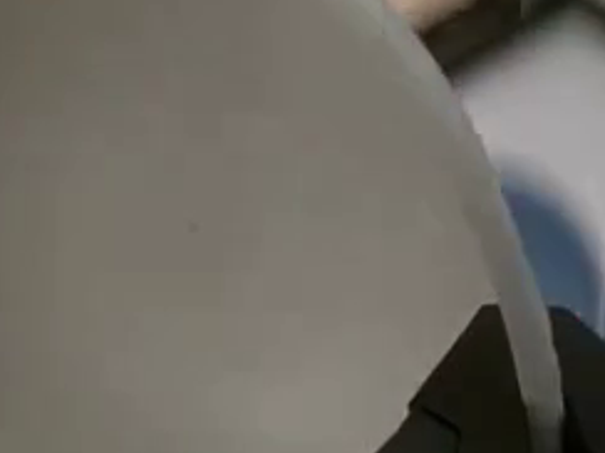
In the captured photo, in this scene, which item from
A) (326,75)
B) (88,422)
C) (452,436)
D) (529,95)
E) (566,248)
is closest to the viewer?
(452,436)

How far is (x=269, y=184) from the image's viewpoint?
4.62 inches

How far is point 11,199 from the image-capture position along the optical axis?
0.454 feet

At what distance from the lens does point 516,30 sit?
0.598m

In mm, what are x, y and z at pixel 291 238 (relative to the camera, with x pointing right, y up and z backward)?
(-1, -2, -119)

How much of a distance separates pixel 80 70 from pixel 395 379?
0.064m

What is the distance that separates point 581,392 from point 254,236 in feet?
0.199

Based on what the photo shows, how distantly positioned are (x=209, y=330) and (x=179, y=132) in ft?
0.109

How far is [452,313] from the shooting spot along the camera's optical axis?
4.15 inches

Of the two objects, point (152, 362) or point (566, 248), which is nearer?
point (152, 362)

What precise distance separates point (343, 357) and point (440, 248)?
0.027 metres

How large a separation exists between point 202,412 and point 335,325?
3.2cm

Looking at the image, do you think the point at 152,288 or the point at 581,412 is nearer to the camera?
the point at 581,412

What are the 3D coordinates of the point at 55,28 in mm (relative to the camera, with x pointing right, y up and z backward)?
(-34, 28, -120)

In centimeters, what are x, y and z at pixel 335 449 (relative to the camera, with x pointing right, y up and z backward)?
(0.6, -3.4, -12.5)

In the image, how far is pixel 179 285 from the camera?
134 mm

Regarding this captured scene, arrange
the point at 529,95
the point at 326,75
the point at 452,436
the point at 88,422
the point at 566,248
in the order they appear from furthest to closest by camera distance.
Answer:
the point at 529,95 → the point at 566,248 → the point at 88,422 → the point at 326,75 → the point at 452,436

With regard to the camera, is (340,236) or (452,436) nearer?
(452,436)

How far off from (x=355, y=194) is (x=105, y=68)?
0.041m

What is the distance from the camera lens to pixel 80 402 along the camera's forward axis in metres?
0.146

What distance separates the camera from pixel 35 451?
150mm

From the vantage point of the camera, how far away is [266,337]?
0.129m

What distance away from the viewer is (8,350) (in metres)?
0.147
